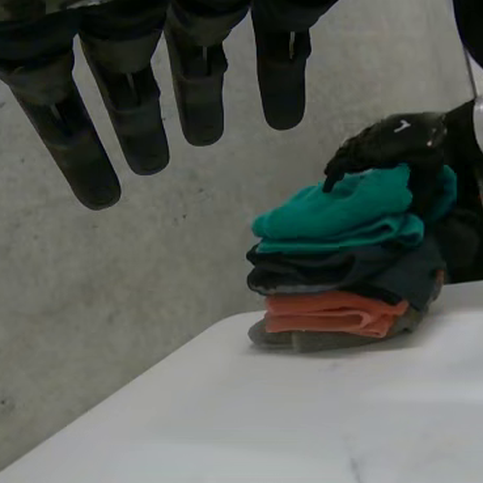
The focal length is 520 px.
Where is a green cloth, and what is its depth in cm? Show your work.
Pixel: (363, 212)
Edge pixels: (254, 232), (409, 205)
Apparent size = √((409 − 254)² + (232 − 205)²) = 157 px
Physical size ≈ 19.5 cm
Depth = focal length × physical size / apparent size = 520 × 19.5 / 157 = 64.6 cm
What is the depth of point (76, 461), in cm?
61.3
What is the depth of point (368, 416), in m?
0.49
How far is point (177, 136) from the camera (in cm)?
95.8
